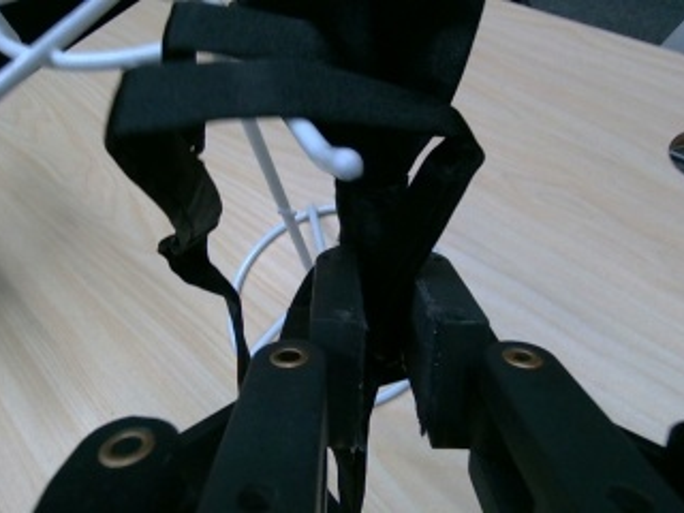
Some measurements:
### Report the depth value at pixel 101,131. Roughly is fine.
Around 41 cm

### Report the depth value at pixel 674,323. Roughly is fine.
Around 25 cm

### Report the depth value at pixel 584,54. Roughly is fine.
Around 36 cm

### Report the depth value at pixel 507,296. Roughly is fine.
Around 27 cm

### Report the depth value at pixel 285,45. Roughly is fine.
Around 8 cm

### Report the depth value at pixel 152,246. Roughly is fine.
Around 33 cm

